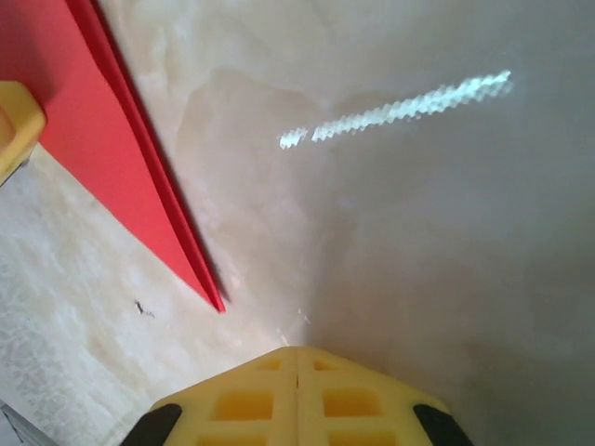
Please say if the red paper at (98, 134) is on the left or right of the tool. left
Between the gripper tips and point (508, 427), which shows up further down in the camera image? point (508, 427)
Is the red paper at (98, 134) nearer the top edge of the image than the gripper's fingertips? yes
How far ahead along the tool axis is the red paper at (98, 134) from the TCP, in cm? 4.3 centimetres
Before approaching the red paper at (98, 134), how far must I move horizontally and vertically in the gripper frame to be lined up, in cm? left 6.1 centimetres, up 5.0 centimetres
